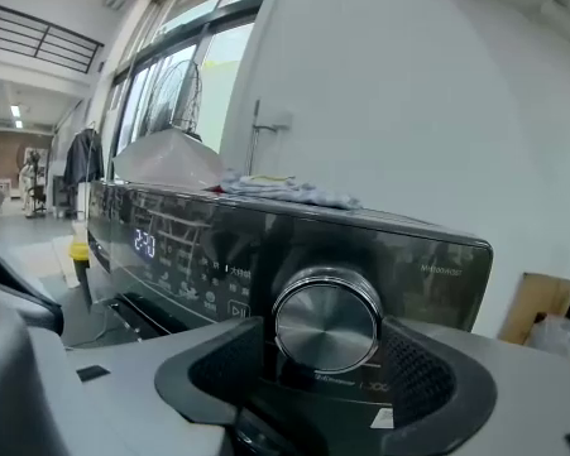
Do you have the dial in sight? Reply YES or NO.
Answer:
YES.
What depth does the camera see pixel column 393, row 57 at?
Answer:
~0.623 metres.
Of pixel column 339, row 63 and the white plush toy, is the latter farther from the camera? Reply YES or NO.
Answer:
Not in the image.
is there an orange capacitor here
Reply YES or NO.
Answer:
NO.
